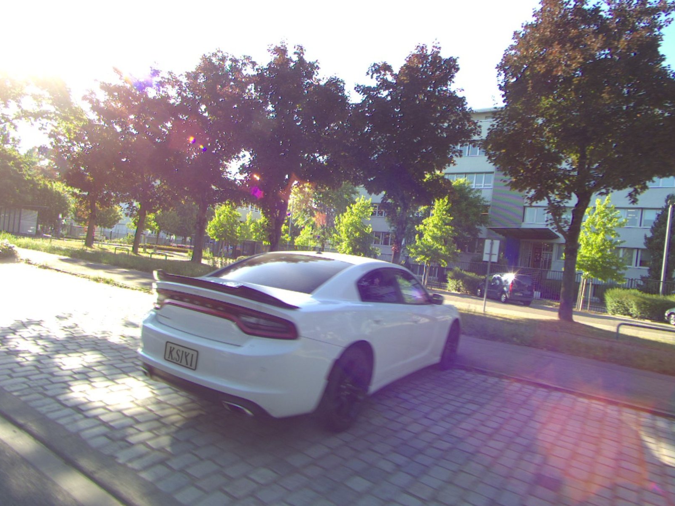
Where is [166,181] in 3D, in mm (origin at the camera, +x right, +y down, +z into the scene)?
(-9612, -3903, 23890)

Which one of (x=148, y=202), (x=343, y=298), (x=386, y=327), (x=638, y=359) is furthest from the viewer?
(x=148, y=202)

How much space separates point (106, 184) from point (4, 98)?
44.4ft

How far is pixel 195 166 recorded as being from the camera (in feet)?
73.6

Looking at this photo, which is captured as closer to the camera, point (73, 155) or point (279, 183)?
point (279, 183)

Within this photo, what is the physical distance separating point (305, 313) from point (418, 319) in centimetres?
205

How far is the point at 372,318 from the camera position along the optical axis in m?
3.81

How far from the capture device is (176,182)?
22.9 meters

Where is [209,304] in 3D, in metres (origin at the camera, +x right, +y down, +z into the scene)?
(-0.97, 0.38, 3.17)

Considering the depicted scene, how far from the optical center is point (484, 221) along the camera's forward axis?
1702 inches

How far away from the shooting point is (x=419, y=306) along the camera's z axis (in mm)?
5093

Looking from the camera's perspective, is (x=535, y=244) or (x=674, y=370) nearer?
(x=674, y=370)

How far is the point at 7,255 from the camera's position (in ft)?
49.4

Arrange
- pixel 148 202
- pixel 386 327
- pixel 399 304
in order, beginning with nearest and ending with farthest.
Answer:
pixel 386 327 → pixel 399 304 → pixel 148 202

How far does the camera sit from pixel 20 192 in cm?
4478

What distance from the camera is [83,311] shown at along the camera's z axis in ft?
25.6

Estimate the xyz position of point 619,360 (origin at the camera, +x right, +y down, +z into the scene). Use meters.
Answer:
(5.26, 1.93, 7.57)

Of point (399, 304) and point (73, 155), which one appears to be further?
point (73, 155)

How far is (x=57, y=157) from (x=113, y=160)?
519 cm

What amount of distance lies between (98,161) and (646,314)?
33449 millimetres

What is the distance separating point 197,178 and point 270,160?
6.85 metres

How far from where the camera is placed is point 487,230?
46.6 m

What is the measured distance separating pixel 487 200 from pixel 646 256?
15.9 m
